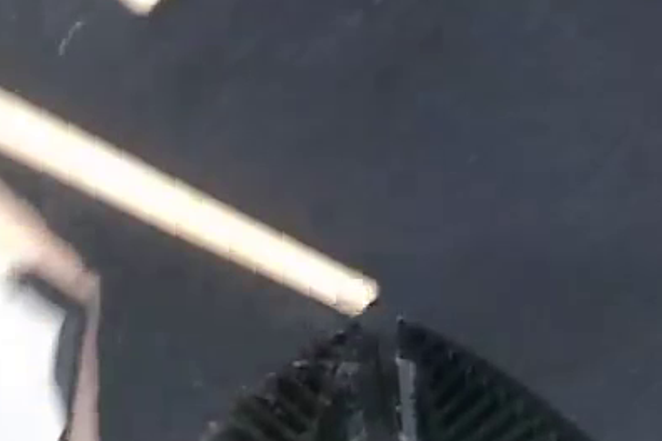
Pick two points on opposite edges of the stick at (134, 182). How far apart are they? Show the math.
True size ≈ 1.0 cm
Edge pixels: (122, 208), (144, 164)
Apparent size = sqrt((144 - 122)^2 + (208 - 164)^2) = 49 px
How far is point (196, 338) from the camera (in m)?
0.168
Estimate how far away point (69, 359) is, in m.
0.144
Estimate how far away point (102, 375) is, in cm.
16.9
